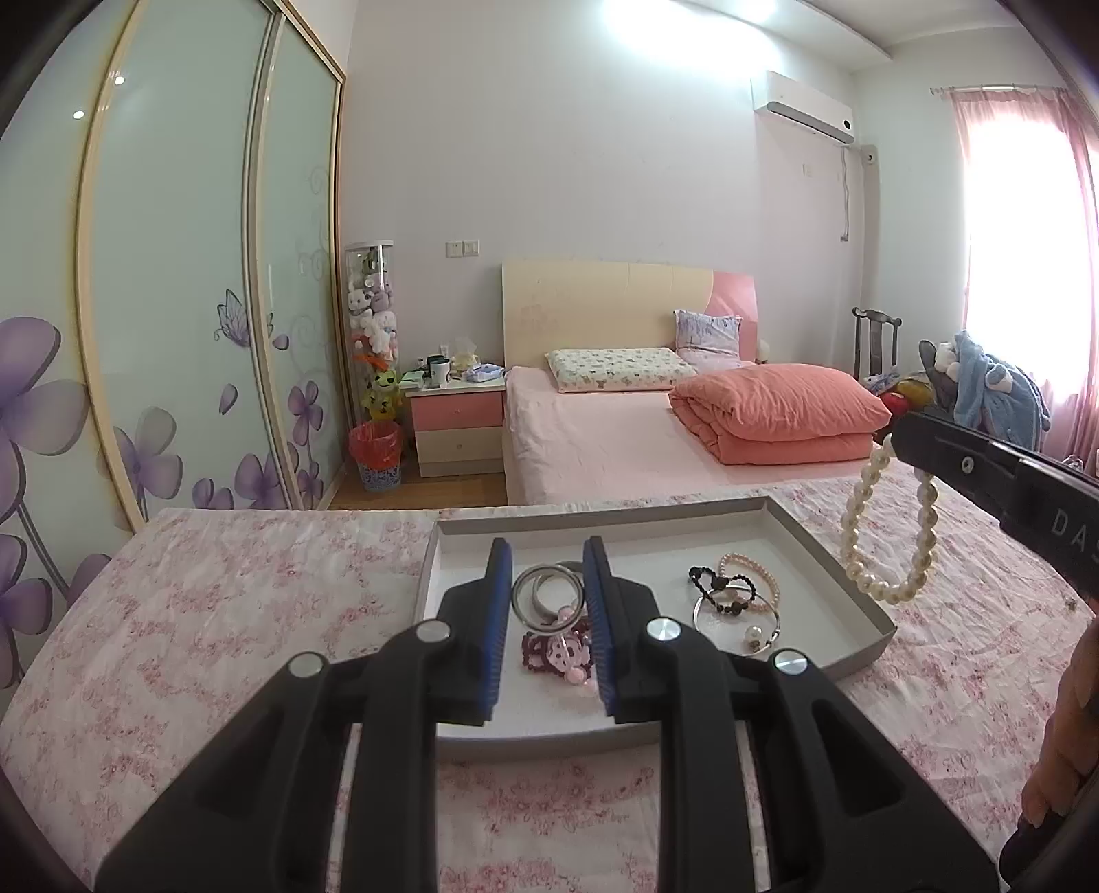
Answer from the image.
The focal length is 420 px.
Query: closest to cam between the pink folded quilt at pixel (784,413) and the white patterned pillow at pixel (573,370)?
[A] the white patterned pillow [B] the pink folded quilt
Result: [B] the pink folded quilt
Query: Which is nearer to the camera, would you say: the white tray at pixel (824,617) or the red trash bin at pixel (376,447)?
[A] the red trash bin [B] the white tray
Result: [B] the white tray
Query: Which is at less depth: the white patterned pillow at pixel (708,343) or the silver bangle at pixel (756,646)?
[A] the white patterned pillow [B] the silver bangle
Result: [B] the silver bangle
